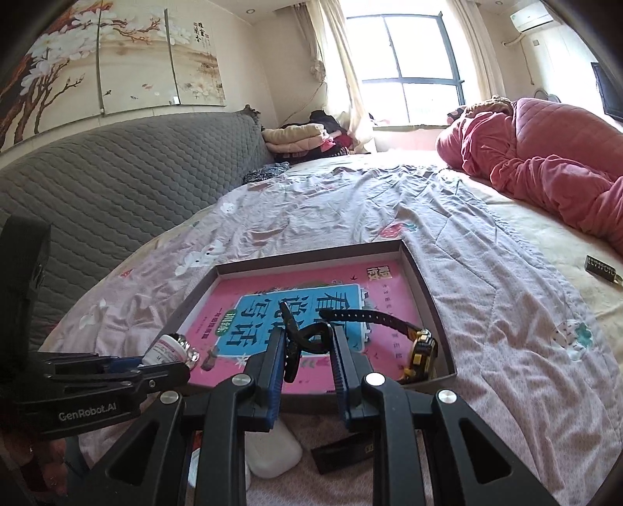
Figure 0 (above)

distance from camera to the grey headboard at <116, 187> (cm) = 62.9
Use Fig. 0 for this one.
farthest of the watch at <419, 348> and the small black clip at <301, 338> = watch
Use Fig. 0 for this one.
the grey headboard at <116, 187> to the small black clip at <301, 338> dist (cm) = 94.0
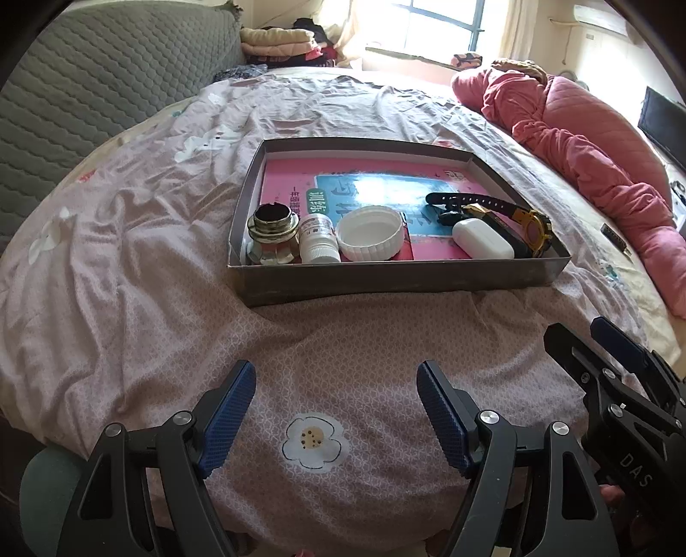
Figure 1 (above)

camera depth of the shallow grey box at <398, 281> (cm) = 17.0
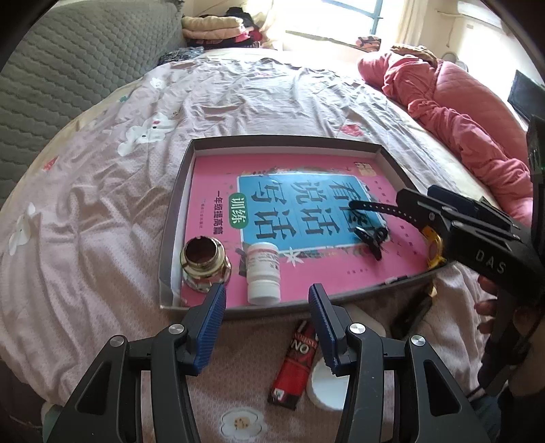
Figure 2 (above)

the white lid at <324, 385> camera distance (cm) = 12.4
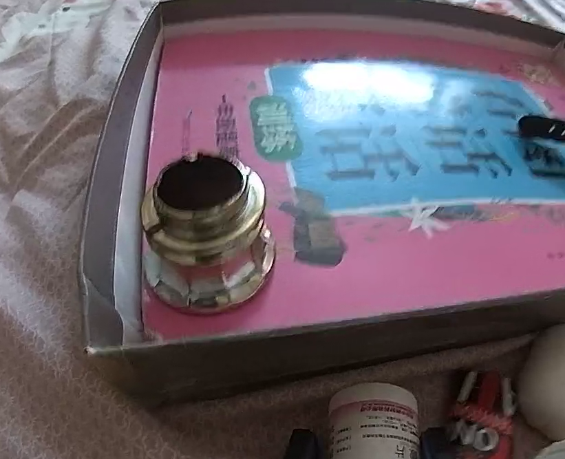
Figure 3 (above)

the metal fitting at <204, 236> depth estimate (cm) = 11.3
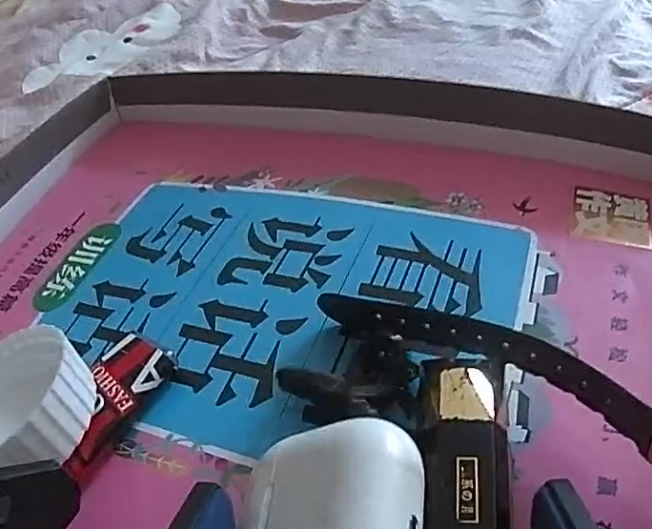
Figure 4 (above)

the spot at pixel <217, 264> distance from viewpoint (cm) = 20.7
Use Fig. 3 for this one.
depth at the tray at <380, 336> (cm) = 10.3
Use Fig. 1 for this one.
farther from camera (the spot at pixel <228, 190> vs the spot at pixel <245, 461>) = spot at pixel <228, 190>
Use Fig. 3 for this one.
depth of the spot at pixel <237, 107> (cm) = 19.8
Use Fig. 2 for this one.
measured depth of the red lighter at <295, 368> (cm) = 13.7
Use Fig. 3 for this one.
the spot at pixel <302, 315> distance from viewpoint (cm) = 12.9
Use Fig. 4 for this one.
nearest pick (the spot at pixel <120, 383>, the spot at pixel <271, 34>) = spot at pixel <120, 383>
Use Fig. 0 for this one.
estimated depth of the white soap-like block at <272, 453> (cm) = 13.7
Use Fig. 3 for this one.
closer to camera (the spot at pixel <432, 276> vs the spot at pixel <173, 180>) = spot at pixel <173, 180>
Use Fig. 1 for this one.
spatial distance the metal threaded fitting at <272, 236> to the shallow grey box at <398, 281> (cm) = 8.8
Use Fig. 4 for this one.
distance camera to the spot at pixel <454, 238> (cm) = 20.3
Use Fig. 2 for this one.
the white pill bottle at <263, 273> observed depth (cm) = 15.7
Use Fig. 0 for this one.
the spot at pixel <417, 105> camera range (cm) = 245.5
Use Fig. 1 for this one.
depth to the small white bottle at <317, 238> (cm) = 17.1
